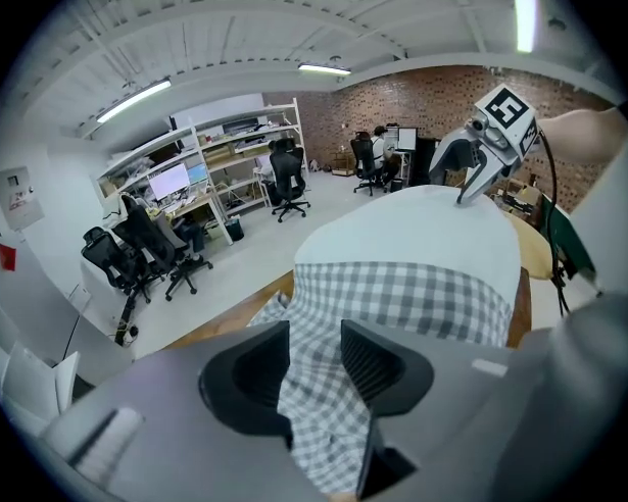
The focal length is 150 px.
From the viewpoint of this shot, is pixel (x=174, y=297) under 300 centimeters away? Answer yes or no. Yes.
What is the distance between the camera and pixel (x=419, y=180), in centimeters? 236.2 centimeters.
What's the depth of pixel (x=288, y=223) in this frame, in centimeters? 203.7 centimeters.
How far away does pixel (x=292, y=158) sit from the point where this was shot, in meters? 1.739 meters.
